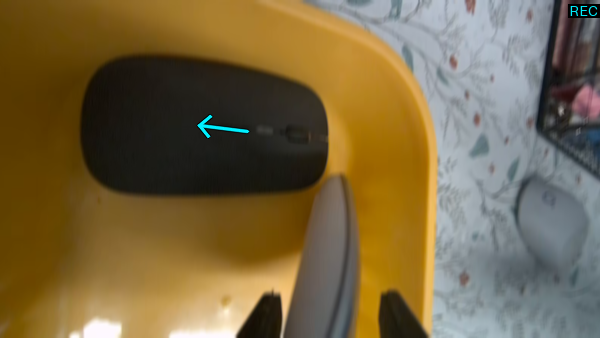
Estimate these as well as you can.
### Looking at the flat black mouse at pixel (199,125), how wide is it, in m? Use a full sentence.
The real-world width of the flat black mouse at pixel (199,125) is close to 0.06 m.

